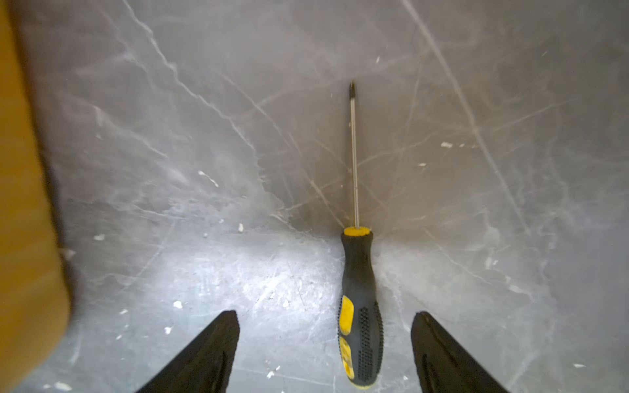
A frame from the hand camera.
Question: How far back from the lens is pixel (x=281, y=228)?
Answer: 12.8 centimetres

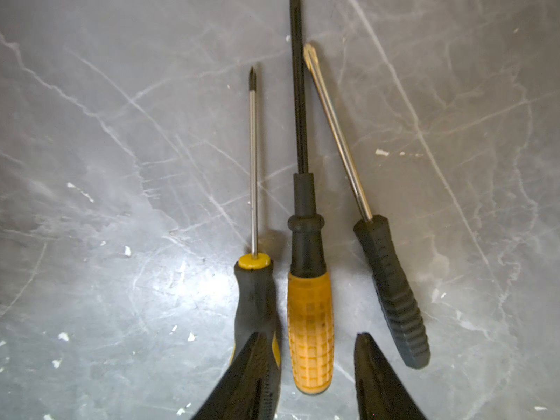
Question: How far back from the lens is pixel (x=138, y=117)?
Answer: 10.6 centimetres

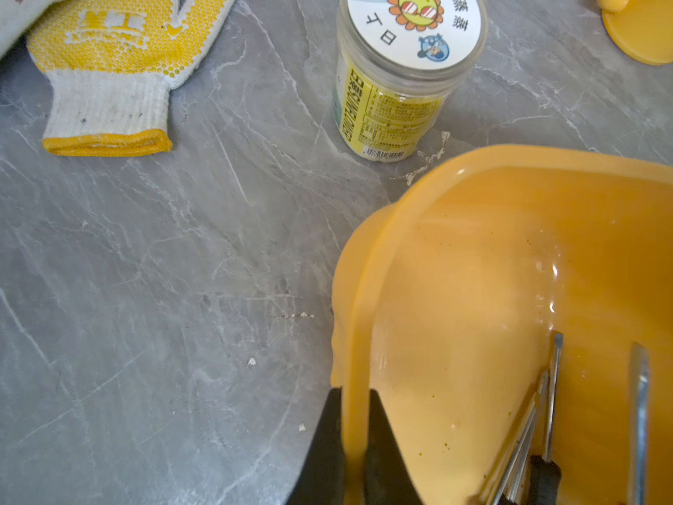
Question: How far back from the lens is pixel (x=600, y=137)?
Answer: 24.5 centimetres

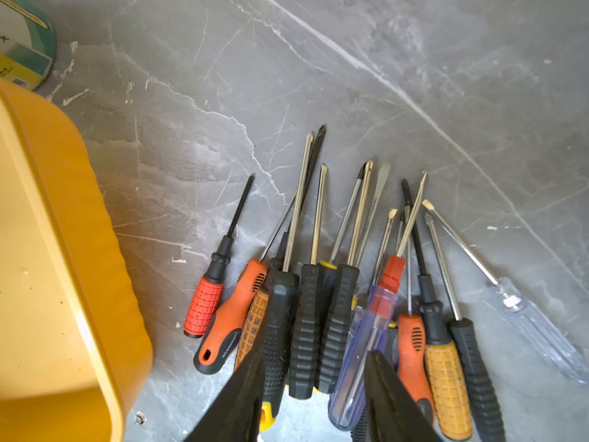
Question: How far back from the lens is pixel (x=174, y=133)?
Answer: 21.6 centimetres

